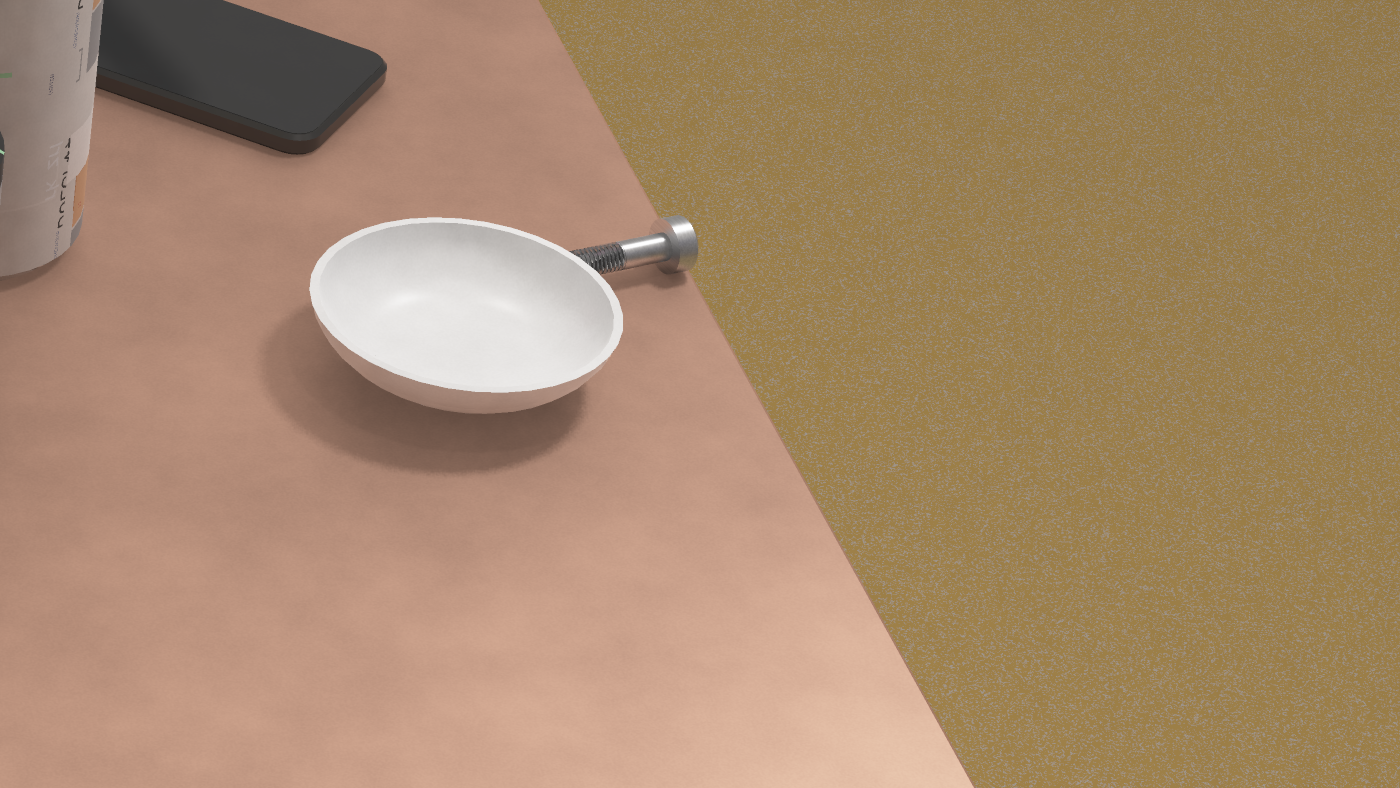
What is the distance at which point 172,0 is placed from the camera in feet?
5.03

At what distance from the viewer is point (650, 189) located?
3048 millimetres

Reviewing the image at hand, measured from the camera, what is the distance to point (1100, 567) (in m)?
2.75

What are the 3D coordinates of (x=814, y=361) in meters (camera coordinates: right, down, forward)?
(0.077, -0.022, 2.897)

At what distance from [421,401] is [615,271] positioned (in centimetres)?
12.0

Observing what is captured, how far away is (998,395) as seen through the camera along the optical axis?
9.510ft

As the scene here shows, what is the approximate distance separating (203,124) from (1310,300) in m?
1.70

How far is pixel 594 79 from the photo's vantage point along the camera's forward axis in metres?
3.17

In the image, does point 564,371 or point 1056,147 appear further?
point 1056,147

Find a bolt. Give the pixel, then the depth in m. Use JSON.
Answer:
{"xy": [653, 248], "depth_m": 1.437}

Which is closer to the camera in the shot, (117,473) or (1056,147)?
(117,473)

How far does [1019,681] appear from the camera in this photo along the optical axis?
2636mm

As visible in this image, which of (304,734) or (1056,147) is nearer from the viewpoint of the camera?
(304,734)

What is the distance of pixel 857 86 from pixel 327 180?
1.78 m

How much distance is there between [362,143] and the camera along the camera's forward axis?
1.49 meters

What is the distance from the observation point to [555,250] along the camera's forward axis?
140.5 centimetres

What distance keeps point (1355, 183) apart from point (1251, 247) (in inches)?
5.76

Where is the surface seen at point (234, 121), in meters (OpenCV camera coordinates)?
(-0.159, -0.093, 1.474)
